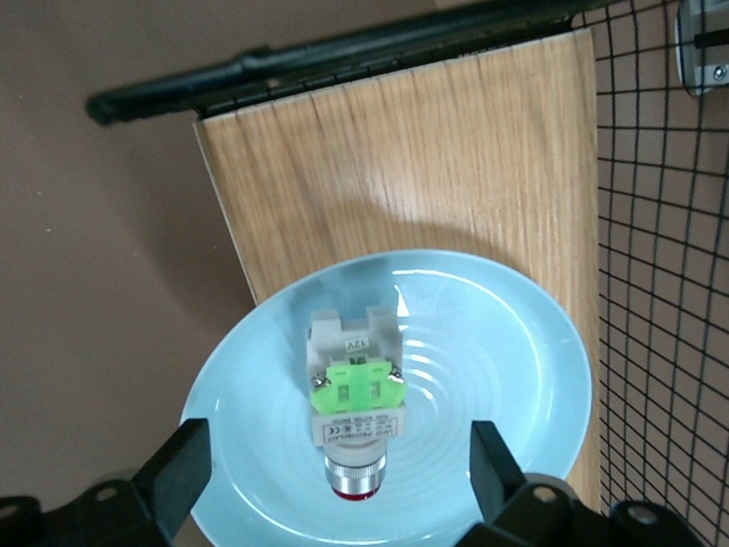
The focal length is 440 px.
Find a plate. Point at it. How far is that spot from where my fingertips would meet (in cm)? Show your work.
Where the fingertips would meet: pixel (340, 445), depth: about 16.4 cm
Plate: pixel (494, 352), depth: about 20.8 cm
Ahead = object depth - fingertip depth = 20.8 - 16.4 = 4.4 cm
Right of the fingertips: about 7.0 cm
Down from the fingertips: about -2.7 cm
Total distance = sqrt(ahead^2 + right^2 + down^2) = sqrt(4.4^2 + 7.0^2 + (-2.7)^2) = 8.7 cm
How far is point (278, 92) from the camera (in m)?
0.16
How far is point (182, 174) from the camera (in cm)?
30.4
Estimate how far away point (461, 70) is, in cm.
16.4
